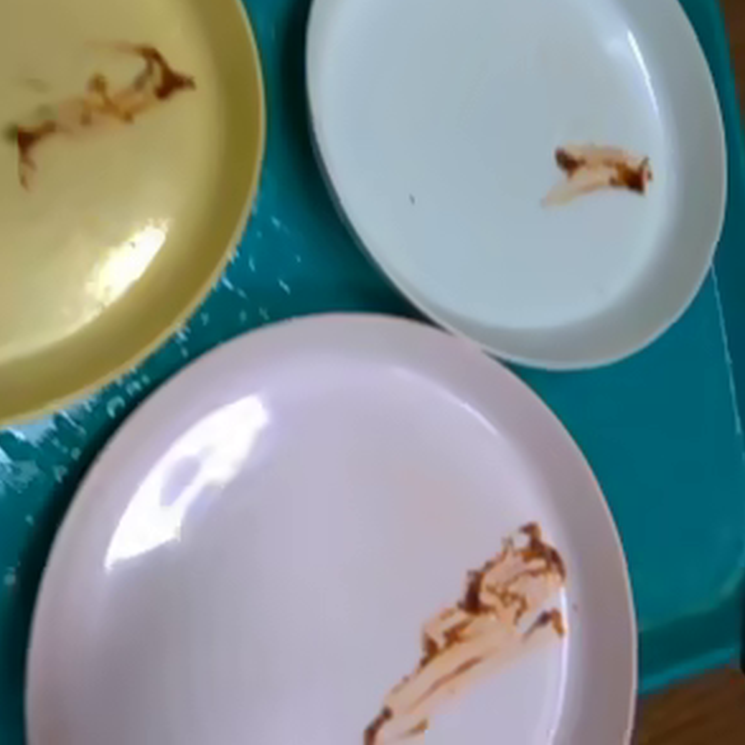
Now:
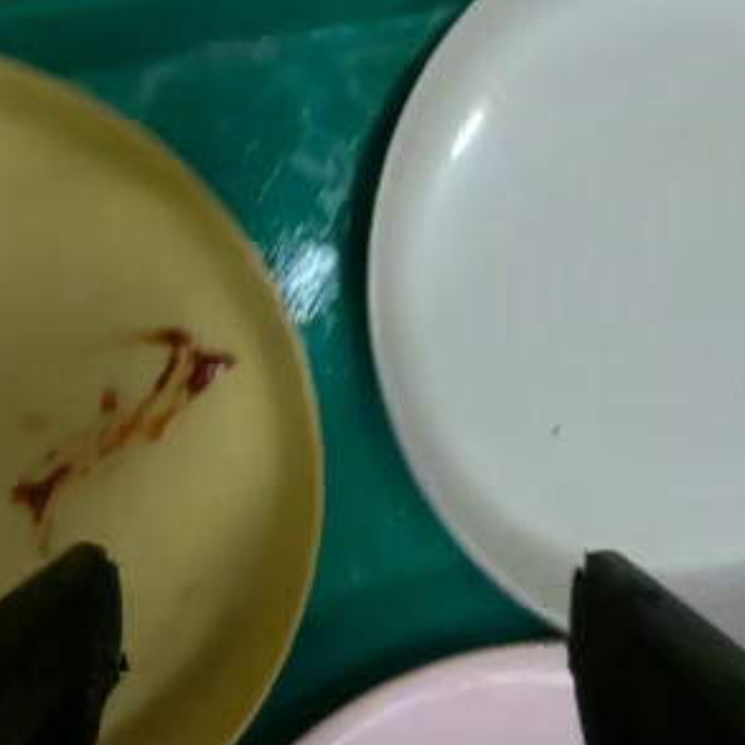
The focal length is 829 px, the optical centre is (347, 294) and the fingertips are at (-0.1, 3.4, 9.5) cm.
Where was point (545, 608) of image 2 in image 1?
[419, 304]
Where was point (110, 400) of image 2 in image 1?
[99, 83]
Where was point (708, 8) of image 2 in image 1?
out of view
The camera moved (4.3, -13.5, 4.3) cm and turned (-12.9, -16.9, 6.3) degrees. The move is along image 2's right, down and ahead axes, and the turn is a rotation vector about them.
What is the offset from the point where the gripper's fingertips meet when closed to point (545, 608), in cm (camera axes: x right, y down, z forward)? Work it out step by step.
Match in image 1: (419, 304)
Lens distortion: small
With the camera's turn undone = (419, 304) rotated by (12.9, 16.9, -6.3) degrees = (675, 84)
Shift in y = 84 - 608 = -524 px
Pixels from centre = 84 - 294 = -210 px
Depth = (focal length × move down - pixels from centre × move ahead) / shift = (829 × (-13.5) - (-210) × 4.3) / (-524) = (-11191.5 - (-903)) / (-524) = -10288.5 / (-524) = 19.6 cm
Right of the camera = (x - centre x) × depth / focal length = (545 - 347) × 19.6 / 829 = 4.7 cm
Down from the camera = (y - centre y) × depth / focal length = (608 - 294) × 19.6 / 829 = 7.4 cm
From the fingertips = (right, down, depth) - fingertips = (4.7, 7.4, 19.6) - (-0.1, 3.4, 9.5) = (4.8, 4.0, 10.1) cm
Between the fingers? no
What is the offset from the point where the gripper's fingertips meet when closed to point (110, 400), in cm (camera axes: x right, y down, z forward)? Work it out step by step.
Match in image 1: (99, 83)
Lens distortion: small
With the camera's turn undone = (99, 83) rotated by (12.9, 16.9, -6.3) degrees = (309, -99)
Shift in y = -99 - 400 = -499 px
Pixels from centre = -99 - 294 = -393 px
Depth = (focal length × move down - pixels from centre × move ahead) / shift = (829 × (-13.5) - (-393) × 4.3) / (-499) = (-11191.5 - (-1689.9)) / (-499) = -9501.6 / (-499) = 19.0 cm
Right of the camera = (x - centre x) × depth / focal length = (110 - 347) × 19.0 / 829 = -5.4 cm
Down from the camera = (y - centre y) × depth / focal length = (400 - 294) × 19.0 / 829 = 2.4 cm
From the fingertips = (right, down, depth) - fingertips = (-5.4, 2.4, 19.0) - (-0.1, 3.4, 9.5) = (-5.3, -1.0, 9.5) cm
Between the fingers? no
